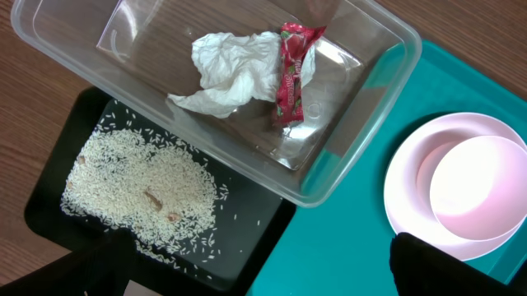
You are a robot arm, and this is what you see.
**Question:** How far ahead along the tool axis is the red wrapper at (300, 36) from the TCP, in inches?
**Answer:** approximately 10.0 in

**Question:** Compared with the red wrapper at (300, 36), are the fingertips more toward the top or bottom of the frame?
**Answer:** bottom

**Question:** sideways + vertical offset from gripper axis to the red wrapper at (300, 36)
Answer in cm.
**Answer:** right by 4.1 cm / up by 5.4 cm

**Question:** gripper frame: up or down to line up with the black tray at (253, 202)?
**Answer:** down

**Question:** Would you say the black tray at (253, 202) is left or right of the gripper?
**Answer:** left

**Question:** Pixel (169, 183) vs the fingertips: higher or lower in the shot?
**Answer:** higher

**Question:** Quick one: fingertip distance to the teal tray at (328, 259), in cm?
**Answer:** approximately 29.4 cm

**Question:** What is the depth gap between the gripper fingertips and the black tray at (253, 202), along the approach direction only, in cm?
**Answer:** approximately 20.6 cm

